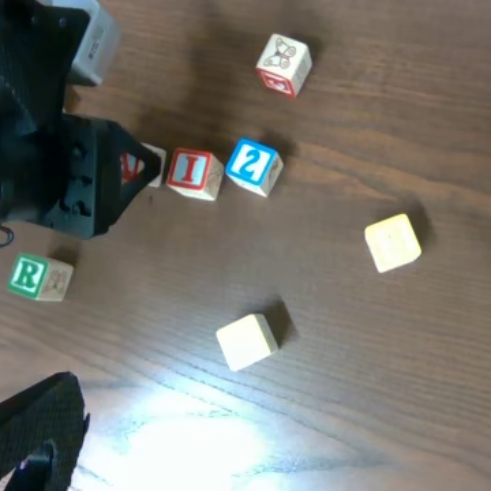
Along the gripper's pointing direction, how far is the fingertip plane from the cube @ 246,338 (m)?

about 0.175 meters

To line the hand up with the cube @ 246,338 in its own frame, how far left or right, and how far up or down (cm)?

3.2 centimeters to the left, 11.3 centimeters down

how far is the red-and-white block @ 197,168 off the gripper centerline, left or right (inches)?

2.8 inches to the left

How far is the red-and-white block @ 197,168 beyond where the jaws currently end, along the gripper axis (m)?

about 0.247 meters

